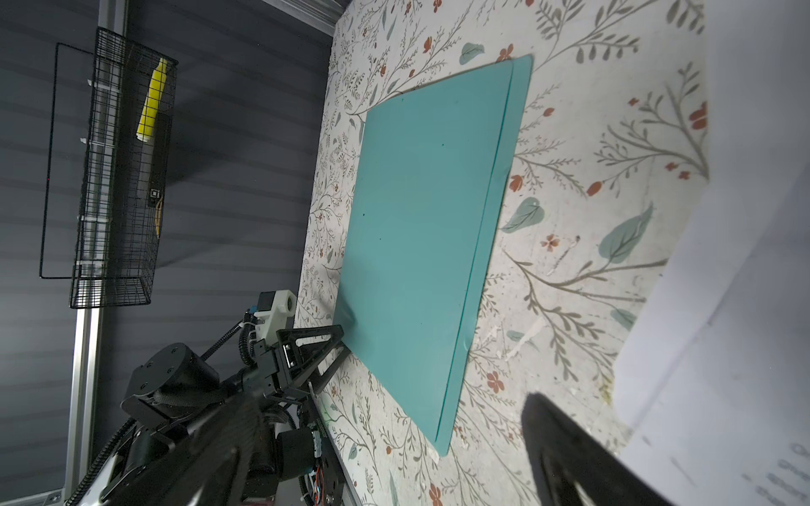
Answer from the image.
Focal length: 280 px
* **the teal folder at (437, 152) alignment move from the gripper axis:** 2.0 in right / 1.5 in up
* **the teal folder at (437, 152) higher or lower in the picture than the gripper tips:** higher
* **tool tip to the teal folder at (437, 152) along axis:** 9.2 in
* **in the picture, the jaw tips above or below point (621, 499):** above
